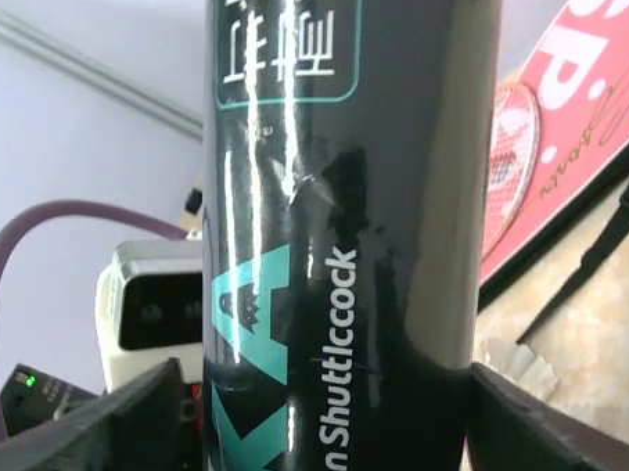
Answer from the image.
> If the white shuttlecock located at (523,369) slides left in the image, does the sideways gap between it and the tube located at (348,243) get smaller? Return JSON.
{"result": "yes"}
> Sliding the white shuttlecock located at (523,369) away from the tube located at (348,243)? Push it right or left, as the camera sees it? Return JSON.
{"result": "right"}
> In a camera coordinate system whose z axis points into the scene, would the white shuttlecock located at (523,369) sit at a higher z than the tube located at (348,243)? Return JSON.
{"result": "yes"}
